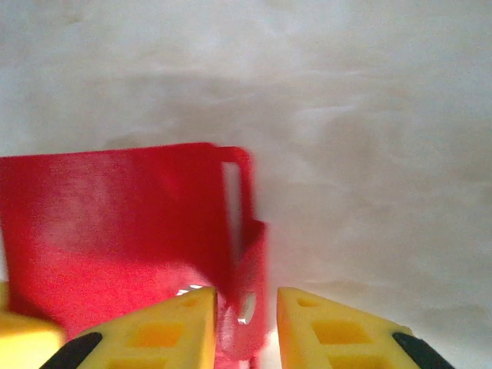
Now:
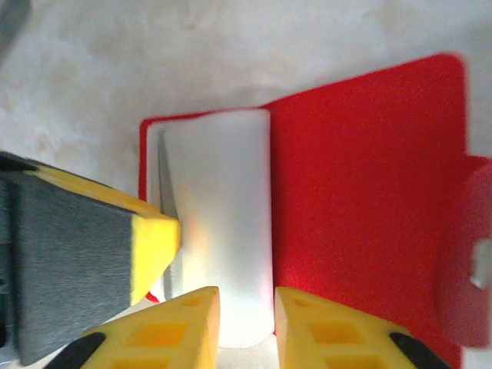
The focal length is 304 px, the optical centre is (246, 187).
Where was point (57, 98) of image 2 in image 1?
out of view
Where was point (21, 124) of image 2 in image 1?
out of view
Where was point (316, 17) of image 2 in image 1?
out of view
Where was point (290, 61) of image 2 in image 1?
[178, 45]
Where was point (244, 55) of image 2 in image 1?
[132, 44]
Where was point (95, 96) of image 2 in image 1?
out of view
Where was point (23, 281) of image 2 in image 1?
out of view
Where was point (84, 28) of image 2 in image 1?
out of view
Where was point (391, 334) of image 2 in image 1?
on the gripper
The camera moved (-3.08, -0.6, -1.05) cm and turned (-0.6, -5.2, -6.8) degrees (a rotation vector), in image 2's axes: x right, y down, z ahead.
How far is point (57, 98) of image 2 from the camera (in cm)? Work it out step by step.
Same point in image 1: out of view, so can't triangulate
Estimated depth ≈ 21.5 cm
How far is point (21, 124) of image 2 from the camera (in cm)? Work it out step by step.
Same point in image 1: out of view, so can't triangulate
Estimated depth ≈ 23.3 cm
